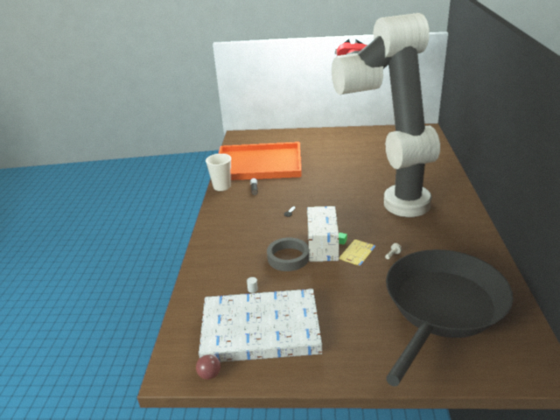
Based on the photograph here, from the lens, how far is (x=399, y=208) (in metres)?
1.300

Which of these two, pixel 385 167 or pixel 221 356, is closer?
pixel 221 356

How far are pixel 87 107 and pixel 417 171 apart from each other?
2.729 metres

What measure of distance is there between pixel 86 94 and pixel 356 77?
8.568 feet

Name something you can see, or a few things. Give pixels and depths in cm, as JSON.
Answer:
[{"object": "book", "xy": [260, 325], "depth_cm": 97.7}, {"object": "cup", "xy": [220, 171], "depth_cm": 143.6}]

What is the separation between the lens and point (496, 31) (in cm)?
120.9

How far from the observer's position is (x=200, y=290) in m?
1.110

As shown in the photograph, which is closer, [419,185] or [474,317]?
[474,317]

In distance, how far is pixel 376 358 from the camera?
36.43 inches

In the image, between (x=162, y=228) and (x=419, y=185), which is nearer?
(x=419, y=185)

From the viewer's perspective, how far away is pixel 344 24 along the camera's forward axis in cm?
324.2

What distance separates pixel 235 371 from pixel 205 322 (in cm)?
12.3

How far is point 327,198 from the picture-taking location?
141.0 centimetres

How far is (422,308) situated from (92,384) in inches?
55.86

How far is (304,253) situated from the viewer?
3.817 ft

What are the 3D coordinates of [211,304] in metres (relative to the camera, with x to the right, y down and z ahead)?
(-0.139, 0.191, 1.037)

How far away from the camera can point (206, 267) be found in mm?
1179

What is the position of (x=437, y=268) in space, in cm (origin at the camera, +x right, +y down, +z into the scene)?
(34.2, 12.7, 111.2)
